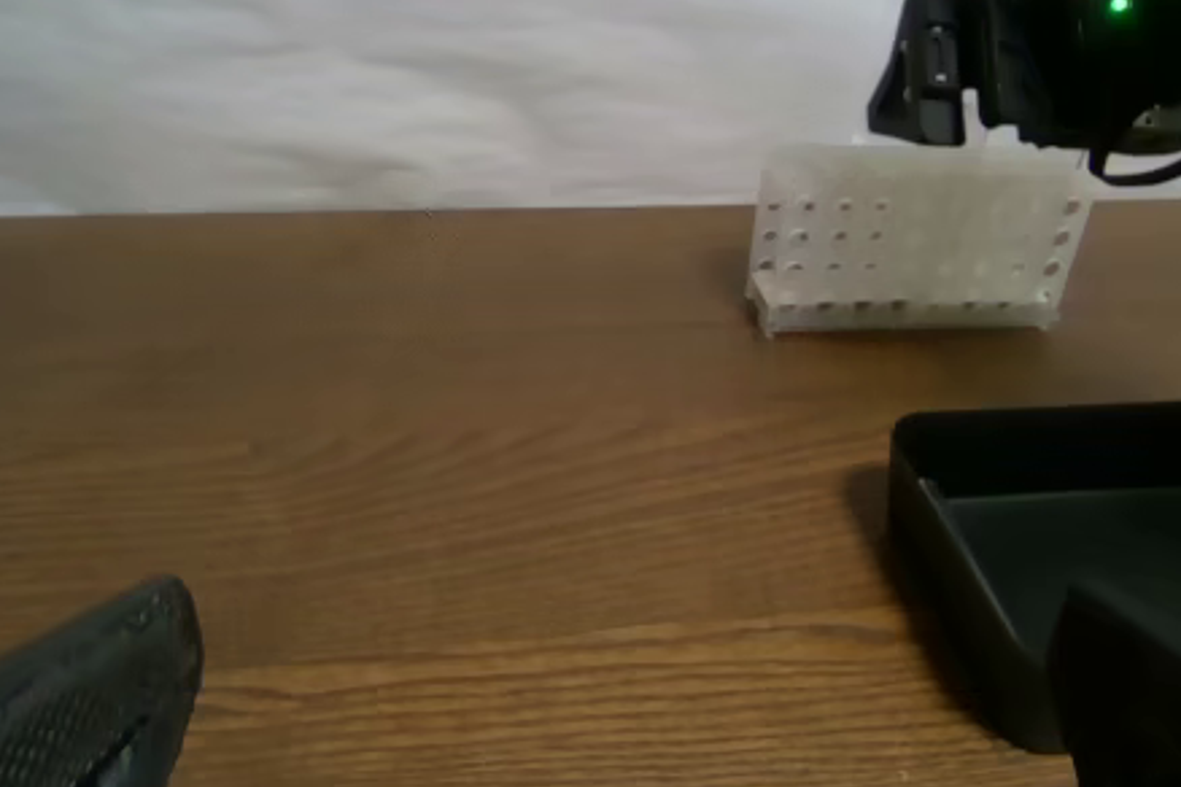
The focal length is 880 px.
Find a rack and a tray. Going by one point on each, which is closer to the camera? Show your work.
Rack: at (920, 260), depth ≈ 49.2 cm
Tray: at (961, 553), depth ≈ 30.1 cm
Compare the depths: 30.1 < 49.2
Answer: tray
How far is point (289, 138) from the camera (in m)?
0.591
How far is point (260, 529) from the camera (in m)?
0.351
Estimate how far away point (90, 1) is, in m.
0.531
